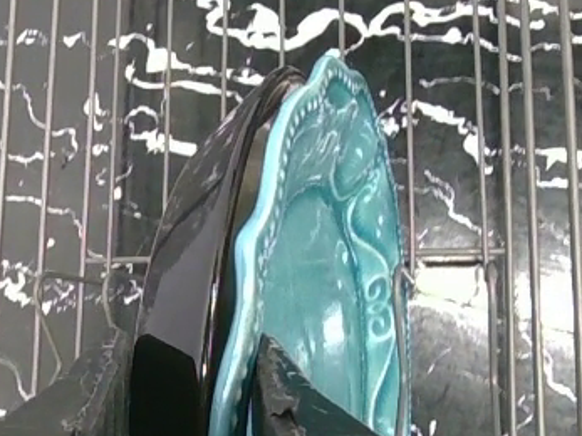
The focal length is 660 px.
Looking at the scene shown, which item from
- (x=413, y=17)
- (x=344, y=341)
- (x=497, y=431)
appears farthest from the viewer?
(x=413, y=17)

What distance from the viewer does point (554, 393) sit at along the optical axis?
0.986ft

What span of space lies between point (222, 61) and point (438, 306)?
0.567ft

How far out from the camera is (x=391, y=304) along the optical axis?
0.878 ft

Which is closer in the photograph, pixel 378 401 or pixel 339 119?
pixel 339 119

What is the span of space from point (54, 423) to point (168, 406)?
0.146 feet

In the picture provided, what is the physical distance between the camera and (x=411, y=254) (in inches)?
12.54

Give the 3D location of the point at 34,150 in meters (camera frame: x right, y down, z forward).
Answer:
(-0.153, -0.041, 0.377)

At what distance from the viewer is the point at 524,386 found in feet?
0.99

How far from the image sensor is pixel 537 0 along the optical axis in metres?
0.34

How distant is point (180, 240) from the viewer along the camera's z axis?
0.15 meters

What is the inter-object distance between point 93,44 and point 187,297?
0.945 ft

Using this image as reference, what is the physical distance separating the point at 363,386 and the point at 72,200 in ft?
0.66

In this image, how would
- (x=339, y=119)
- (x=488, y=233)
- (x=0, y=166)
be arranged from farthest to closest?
(x=0, y=166), (x=488, y=233), (x=339, y=119)

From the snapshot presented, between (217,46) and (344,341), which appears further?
(217,46)

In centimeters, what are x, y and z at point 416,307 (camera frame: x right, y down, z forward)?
(5.9, 4.3, 31.7)

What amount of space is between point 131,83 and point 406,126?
0.509 ft

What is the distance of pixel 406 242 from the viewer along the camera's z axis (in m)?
0.32

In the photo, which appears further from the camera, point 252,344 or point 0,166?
point 0,166

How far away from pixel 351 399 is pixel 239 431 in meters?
0.13

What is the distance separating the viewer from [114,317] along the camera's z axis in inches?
13.63

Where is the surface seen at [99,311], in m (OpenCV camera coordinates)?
(-0.106, 0.051, 0.350)

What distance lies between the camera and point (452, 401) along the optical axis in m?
0.31
